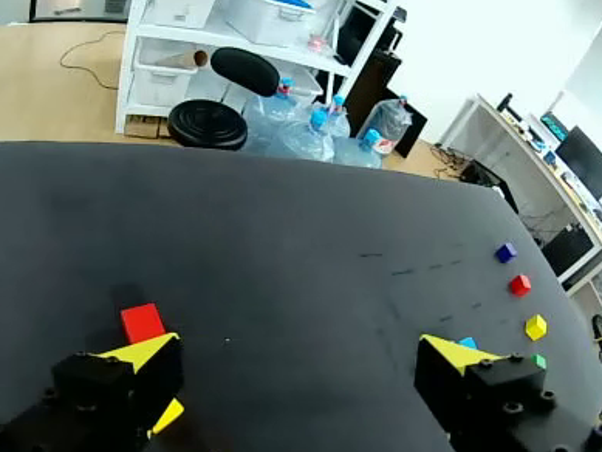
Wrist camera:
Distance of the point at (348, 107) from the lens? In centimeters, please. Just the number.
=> 187.7
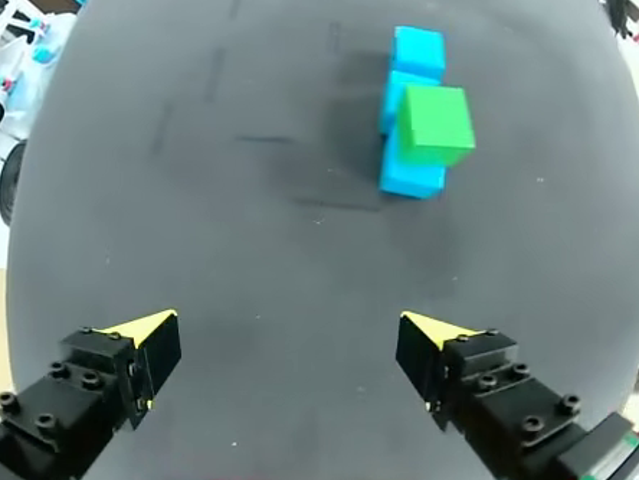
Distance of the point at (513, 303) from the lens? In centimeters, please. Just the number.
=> 17.1
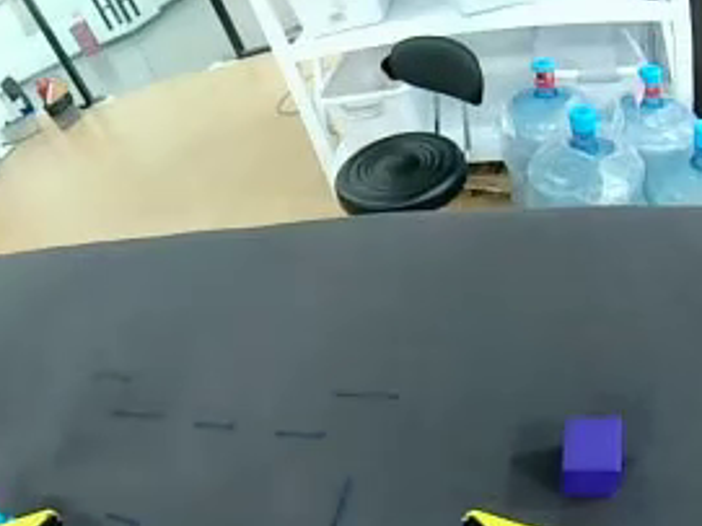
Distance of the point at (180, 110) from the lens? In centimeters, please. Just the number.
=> 313.9
